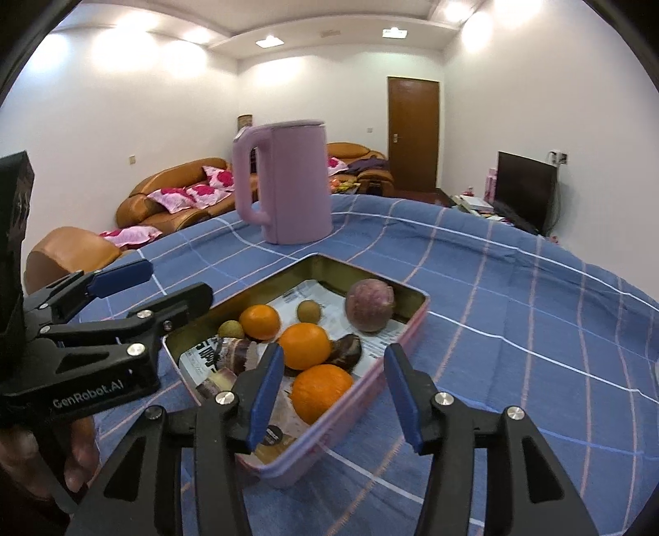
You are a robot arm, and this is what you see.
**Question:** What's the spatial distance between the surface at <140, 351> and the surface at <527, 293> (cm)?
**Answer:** 40.6

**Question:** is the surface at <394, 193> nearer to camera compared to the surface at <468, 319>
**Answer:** No.

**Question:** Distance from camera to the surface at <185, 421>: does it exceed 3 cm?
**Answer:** Yes.

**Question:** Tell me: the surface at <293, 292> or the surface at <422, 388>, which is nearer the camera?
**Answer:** surface at <422, 388>

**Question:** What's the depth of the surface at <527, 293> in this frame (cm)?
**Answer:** 28.1

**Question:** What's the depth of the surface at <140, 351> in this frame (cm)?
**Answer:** 7.0

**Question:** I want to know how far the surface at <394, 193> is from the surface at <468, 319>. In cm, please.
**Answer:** 407.3

